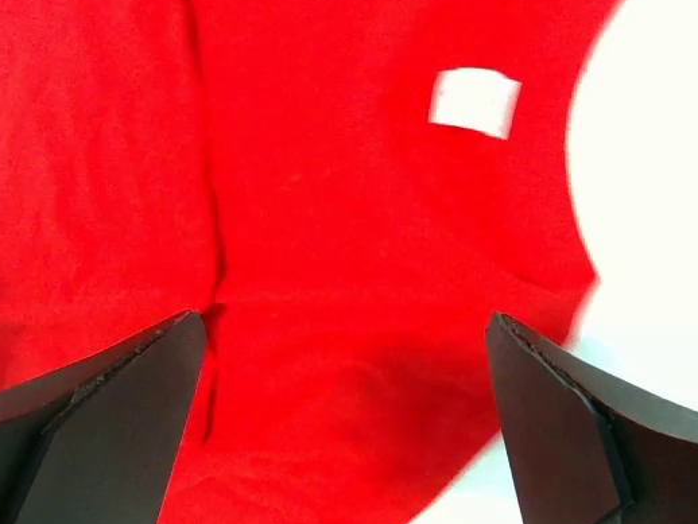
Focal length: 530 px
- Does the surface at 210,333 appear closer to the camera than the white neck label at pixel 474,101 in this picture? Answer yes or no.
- No.
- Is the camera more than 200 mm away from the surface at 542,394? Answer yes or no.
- No.
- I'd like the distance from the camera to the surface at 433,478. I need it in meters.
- About 0.250 m from the camera.
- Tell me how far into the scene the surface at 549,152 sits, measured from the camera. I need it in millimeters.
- Depth: 223 mm.
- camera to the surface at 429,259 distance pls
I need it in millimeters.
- It's roughly 242 mm from the lens.
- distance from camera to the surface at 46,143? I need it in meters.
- It's 0.301 m away.
